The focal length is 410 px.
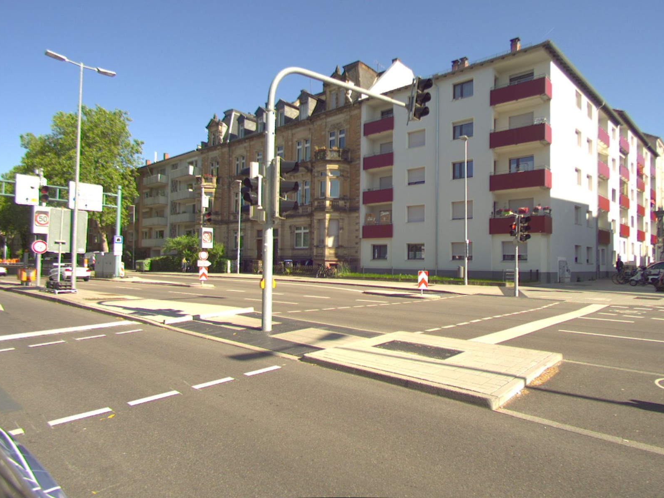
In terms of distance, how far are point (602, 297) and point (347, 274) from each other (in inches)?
743

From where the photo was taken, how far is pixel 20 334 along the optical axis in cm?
817

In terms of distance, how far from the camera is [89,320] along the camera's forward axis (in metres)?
10.0

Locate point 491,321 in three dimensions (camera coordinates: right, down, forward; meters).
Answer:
(3.87, 1.70, 9.91)

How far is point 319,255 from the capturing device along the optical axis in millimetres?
34277

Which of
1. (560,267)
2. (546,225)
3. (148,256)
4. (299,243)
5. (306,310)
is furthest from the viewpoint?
(148,256)

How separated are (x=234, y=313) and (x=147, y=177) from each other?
188 feet

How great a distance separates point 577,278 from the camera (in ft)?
94.4

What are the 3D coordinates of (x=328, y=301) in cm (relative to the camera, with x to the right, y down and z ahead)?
(-11, 197, 1615)

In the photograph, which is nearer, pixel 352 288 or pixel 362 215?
pixel 352 288

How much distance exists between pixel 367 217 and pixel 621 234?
25.5 metres

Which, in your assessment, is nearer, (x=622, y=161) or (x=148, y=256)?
(x=622, y=161)

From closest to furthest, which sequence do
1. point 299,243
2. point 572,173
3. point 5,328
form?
point 5,328, point 572,173, point 299,243

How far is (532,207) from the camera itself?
26.2 m

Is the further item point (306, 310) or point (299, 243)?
point (299, 243)

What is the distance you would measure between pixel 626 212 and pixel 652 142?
1948cm

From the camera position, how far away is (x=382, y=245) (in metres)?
32.9

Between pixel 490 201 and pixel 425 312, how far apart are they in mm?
17401

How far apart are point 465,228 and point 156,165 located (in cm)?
4633

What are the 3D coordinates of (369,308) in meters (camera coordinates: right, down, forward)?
(1.17, 1.79, 12.76)

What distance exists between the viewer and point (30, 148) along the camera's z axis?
58.0m

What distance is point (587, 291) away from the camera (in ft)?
64.3

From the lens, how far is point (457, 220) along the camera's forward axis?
28112 mm
